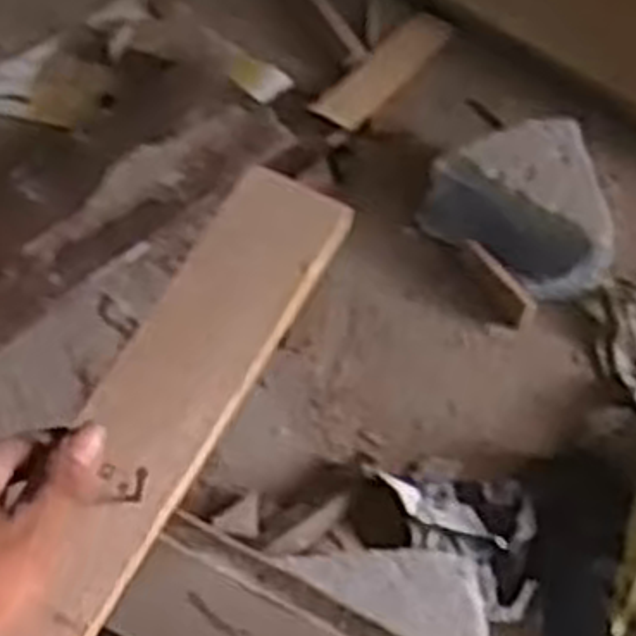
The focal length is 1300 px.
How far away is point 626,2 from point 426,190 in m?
0.285

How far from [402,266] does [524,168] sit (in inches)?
4.67

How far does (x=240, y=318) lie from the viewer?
0.580 meters

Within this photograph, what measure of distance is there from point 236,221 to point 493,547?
0.364m

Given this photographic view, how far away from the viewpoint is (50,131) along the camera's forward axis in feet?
3.484

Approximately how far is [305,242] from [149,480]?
0.143 m

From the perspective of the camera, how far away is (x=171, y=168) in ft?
3.357

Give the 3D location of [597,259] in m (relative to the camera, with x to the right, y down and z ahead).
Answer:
(0.208, -0.042, 0.998)

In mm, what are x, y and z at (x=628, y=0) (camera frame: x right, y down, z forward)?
(268, -272, 1187)

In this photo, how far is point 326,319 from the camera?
1006 millimetres

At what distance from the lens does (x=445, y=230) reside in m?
1.034

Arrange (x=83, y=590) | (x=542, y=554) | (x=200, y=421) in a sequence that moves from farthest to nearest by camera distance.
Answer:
(x=542, y=554) → (x=200, y=421) → (x=83, y=590)

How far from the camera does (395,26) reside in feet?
3.853

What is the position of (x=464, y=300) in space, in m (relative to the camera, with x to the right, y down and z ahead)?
(0.114, -0.012, 1.031)

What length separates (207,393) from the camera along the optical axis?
55.5 cm

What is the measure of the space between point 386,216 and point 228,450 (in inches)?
10.12

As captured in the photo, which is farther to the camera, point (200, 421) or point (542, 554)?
point (542, 554)

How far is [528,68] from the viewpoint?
45.60 inches

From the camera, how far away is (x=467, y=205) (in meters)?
1.022

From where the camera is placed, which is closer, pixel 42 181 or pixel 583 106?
pixel 42 181

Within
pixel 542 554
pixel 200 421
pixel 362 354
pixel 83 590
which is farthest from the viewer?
pixel 362 354

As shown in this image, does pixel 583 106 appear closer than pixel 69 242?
No

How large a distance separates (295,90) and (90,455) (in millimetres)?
665
